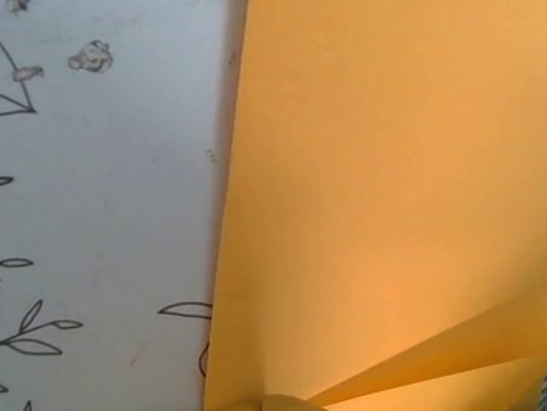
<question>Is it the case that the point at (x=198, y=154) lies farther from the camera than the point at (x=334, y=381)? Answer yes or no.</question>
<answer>no</answer>
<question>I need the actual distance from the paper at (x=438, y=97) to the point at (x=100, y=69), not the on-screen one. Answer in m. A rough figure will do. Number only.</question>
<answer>0.05</answer>
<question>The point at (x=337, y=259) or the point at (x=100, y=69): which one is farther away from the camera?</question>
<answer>point at (x=337, y=259)</answer>
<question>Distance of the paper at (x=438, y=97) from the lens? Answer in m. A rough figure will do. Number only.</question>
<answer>0.10</answer>
